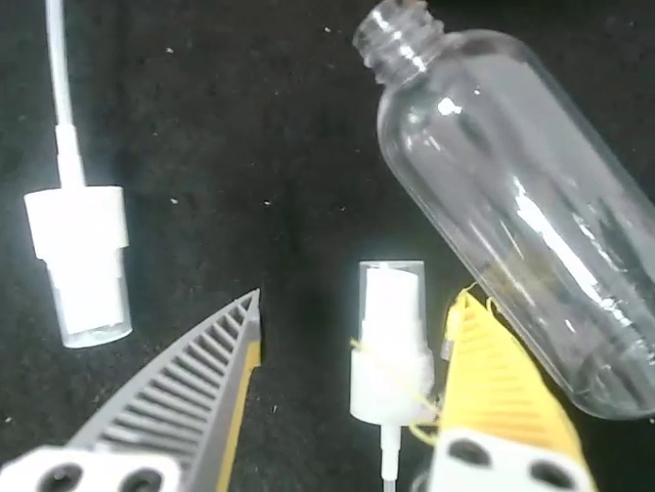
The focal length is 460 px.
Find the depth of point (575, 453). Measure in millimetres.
77 mm.
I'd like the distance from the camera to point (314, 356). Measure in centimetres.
13.9 cm.
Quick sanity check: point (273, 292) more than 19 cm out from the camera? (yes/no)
No.
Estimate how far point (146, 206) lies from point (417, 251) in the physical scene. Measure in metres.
0.083 m.
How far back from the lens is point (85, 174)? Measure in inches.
5.6 in.
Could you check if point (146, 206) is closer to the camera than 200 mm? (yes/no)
Yes.
